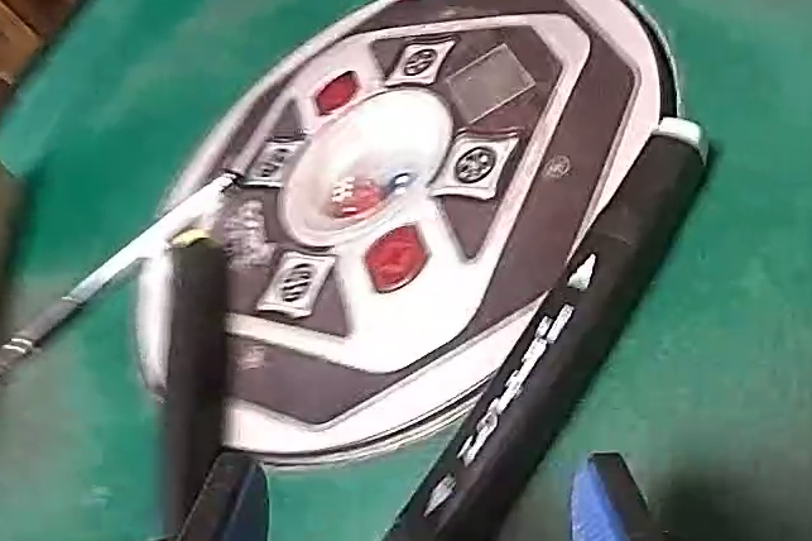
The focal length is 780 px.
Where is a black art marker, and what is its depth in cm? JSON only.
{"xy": [457, 511], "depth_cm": 15.1}
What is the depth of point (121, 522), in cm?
21.3
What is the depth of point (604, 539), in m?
0.105
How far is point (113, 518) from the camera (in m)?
0.216
